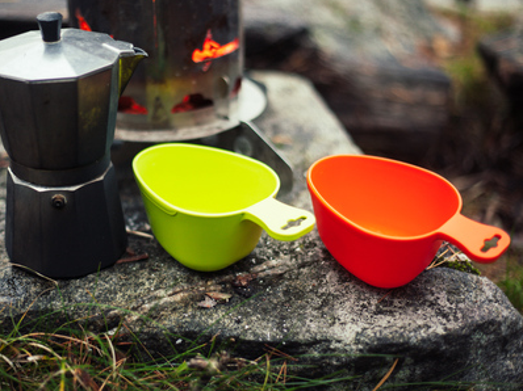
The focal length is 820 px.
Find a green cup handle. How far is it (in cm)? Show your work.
Pixel: (280, 219)
Opposite edges: (245, 210), (312, 227)
Size in the image = sqrt((312 - 245)**2 + (227 - 210)**2) = 69 px
Actual size ~ 4.3 cm
Distance from the camera = focal length * actual size / size in the image = 820 * 4.3 / 69 = 51.1 cm
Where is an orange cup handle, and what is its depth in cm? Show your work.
Pixel: (476, 238)
Opposite edges: (442, 226), (505, 249)
Size in the image = sqrt((505 - 442)**2 + (249 - 226)**2) = 67 px
Actual size ~ 4.0 cm
Distance from the camera = focal length * actual size / size in the image = 820 * 4.0 / 67 = 49.0 cm
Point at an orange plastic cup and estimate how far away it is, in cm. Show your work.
Pixel: (392, 218)
Opposite edges: (310, 192), (502, 252)
Size in the image = sqrt((502 - 310)**2 + (252 - 192)**2) = 201 px
Actual size ~ 13.7 cm
Distance from the camera = focal length * actual size / size in the image = 820 * 13.7 / 201 = 55.9 cm
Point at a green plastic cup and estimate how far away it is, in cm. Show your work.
Pixel: (213, 204)
Opposite edges: (136, 177), (309, 231)
Size in the image = sqrt((309 - 136)**2 + (231 - 177)**2) = 181 px
Actual size ~ 12.4 cm
Distance from the camera = focal length * actual size / size in the image = 820 * 12.4 / 181 = 56.2 cm
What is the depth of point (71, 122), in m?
0.495
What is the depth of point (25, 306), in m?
0.532
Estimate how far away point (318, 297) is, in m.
0.541
